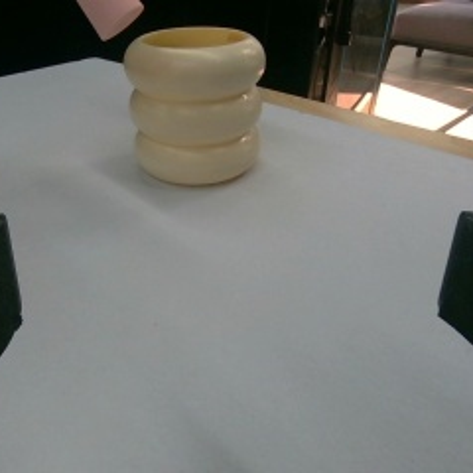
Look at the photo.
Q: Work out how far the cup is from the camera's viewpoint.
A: 0.294 m
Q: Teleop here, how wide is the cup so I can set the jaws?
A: 0.096 m
